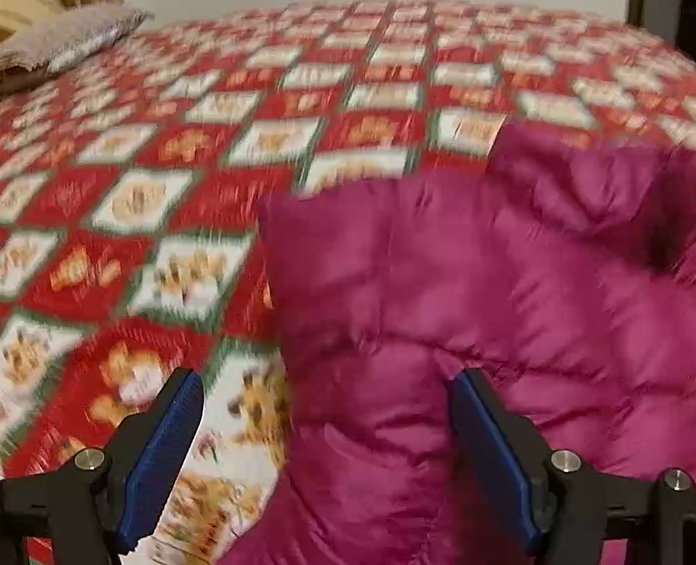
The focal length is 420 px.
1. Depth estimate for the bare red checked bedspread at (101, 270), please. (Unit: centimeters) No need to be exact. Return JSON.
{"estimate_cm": 28}
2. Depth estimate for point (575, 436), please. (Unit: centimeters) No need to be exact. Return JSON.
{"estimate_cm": 14}
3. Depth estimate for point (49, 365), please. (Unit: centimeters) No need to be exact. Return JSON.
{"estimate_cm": 21}
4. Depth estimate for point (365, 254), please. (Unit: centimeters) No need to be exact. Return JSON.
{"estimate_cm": 20}
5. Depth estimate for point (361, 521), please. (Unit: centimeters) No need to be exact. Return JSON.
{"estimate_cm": 12}
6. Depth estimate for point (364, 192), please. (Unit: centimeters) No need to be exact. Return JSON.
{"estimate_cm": 23}
